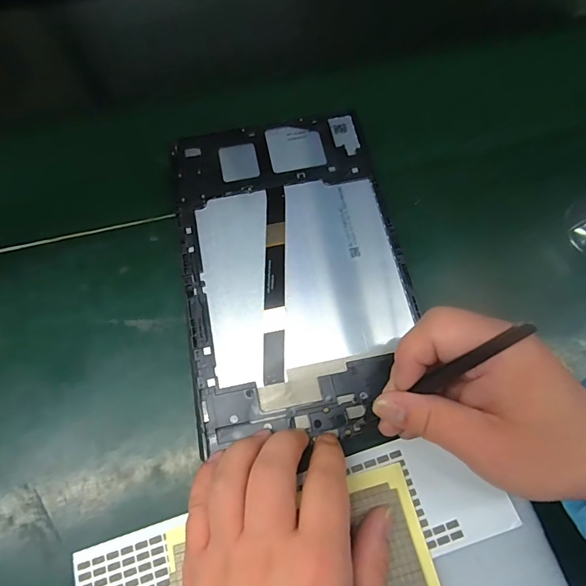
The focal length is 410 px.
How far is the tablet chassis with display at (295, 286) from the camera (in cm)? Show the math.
Endpoints: (348, 114), (348, 454)
Real size ≈ 23.6 cm
Size in the image = 454 - 114 = 340 px
Distance from the camera = focal length · real size / size in the image = 410 · 23.6 / 340 = 28.5 cm
